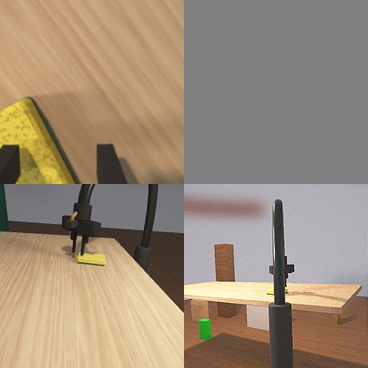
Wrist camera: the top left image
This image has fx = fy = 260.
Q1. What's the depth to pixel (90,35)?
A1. Approximately 14.2cm.

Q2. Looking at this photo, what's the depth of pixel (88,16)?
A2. Approximately 14.1cm.

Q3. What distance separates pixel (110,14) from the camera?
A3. Estimated at 14.2cm.

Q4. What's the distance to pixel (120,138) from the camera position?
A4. Close to 15.0cm.

